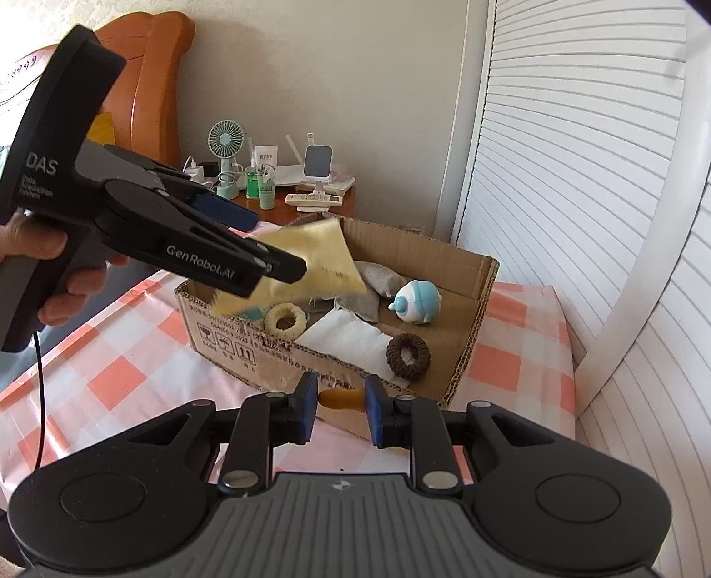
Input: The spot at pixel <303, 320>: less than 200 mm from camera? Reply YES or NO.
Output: NO
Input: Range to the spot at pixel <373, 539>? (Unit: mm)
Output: Depth: 41 mm.
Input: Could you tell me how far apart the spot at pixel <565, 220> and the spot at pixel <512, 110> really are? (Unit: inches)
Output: I get 14 in.
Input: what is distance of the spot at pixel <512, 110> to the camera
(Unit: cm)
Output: Roughly 64 cm.
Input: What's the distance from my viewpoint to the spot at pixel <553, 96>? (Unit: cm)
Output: I'd estimate 46 cm.
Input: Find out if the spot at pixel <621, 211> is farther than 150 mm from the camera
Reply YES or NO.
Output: YES
